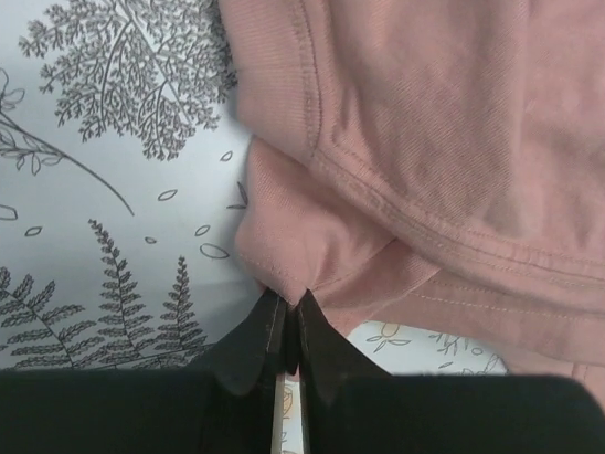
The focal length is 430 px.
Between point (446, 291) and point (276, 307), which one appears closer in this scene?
point (276, 307)

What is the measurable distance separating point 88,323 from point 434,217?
0.350ft

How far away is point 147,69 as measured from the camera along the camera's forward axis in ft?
0.387

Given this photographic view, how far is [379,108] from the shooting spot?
11.3cm

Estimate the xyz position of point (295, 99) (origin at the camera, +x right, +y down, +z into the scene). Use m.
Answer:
(-0.002, -0.034, 0.118)

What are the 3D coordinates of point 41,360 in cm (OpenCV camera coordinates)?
(-7.8, 4.0, 12.5)

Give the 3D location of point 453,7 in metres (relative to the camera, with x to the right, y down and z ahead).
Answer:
(0.036, -0.052, 0.104)

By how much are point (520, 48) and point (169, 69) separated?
0.090 m

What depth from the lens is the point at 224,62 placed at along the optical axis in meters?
0.126

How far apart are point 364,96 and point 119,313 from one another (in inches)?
3.78

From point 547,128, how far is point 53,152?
133 millimetres

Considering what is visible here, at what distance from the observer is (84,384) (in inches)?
1.30

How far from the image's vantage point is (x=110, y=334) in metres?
0.132

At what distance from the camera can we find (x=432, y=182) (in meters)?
0.117

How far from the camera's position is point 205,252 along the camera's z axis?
0.138 m

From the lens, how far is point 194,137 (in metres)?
0.128

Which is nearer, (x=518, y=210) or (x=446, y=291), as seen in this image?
(x=518, y=210)

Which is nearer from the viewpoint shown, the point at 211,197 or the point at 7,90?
the point at 7,90

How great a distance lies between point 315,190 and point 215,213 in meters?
0.032

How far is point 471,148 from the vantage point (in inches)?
4.39

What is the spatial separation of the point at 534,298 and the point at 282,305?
82mm
